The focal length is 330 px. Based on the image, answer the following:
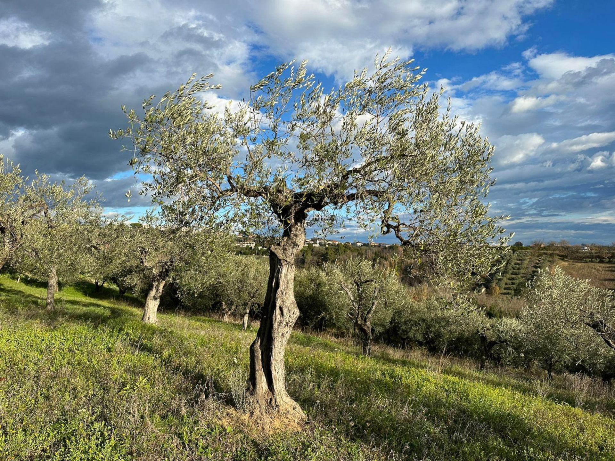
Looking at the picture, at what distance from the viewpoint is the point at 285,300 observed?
352 inches

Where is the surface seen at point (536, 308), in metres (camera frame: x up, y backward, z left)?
(-5.88, -24.75, -17.29)

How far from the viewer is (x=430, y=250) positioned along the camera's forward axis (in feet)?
28.3

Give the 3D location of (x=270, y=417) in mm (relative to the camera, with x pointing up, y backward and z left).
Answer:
(-4775, -8383, 945)

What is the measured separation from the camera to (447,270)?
28.7ft

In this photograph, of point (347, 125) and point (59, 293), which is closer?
point (347, 125)

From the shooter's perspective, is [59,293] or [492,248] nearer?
[492,248]

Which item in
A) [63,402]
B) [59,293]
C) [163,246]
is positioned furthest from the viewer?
[59,293]

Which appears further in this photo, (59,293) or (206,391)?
(59,293)

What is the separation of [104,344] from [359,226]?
1113 centimetres

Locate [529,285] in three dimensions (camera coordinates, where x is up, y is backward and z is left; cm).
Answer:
(-449, -2698, -1830)

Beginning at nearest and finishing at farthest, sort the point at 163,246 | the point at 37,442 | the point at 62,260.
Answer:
the point at 37,442 → the point at 163,246 → the point at 62,260

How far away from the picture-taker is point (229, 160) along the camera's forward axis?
323 inches

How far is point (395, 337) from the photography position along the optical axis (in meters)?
44.3

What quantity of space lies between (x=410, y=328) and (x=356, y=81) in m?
38.3

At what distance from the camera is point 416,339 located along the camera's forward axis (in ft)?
136

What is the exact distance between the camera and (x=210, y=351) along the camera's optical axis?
13.8 metres

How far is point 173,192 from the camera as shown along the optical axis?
8664mm

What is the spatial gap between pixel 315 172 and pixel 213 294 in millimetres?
43433

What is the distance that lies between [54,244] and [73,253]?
474cm

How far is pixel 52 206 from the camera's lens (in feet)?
86.1

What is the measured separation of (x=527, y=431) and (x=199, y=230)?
11.4 m

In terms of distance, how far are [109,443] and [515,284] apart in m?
81.2
